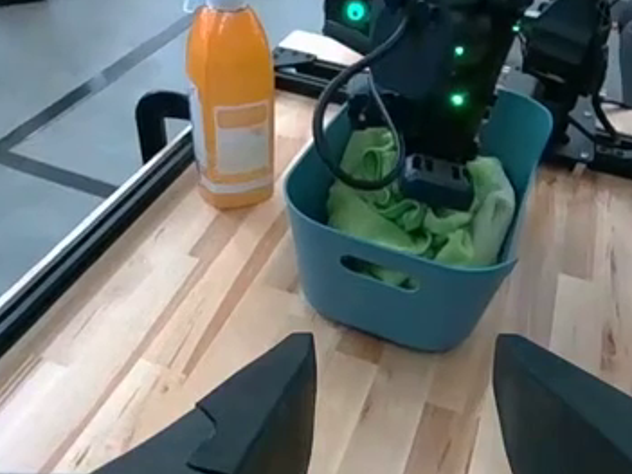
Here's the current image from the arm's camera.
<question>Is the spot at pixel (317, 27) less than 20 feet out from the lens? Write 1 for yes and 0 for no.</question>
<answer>1</answer>
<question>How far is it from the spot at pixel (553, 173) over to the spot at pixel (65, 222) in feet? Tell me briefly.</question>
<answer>~5.3 feet</answer>
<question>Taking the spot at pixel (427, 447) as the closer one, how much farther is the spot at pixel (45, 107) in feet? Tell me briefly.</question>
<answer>Estimated 6.5 feet.</answer>
